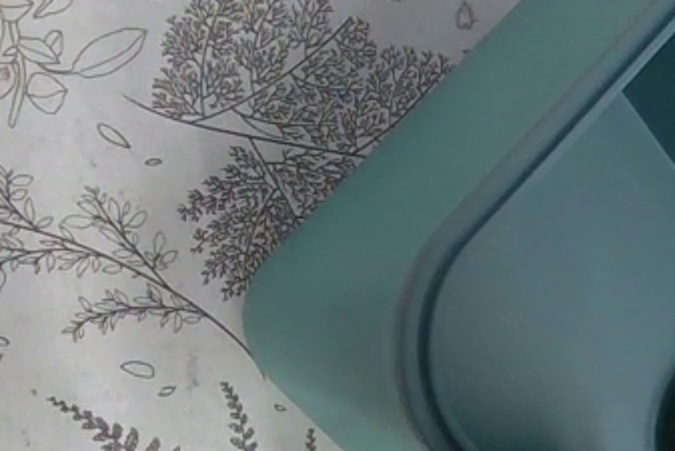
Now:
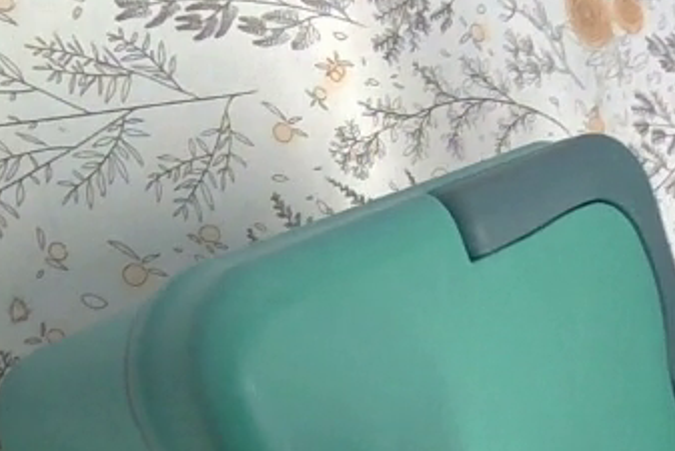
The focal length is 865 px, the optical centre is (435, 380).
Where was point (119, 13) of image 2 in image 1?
out of view
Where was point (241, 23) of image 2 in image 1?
out of view
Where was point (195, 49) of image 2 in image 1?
out of view
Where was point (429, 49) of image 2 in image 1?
out of view
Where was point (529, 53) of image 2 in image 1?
out of view
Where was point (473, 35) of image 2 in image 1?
out of view
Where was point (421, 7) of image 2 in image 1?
out of view
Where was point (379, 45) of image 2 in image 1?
out of view
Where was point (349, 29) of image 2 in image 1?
out of view
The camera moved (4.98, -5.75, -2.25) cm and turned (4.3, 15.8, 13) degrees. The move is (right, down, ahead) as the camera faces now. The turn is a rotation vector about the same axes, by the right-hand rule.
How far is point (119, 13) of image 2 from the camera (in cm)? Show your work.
Same point in image 1: out of view, so can't triangulate
Depth by eye ~ 30.3 cm
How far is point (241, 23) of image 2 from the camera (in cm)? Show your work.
Same point in image 1: out of view, so can't triangulate
Depth by eye ~ 33.6 cm
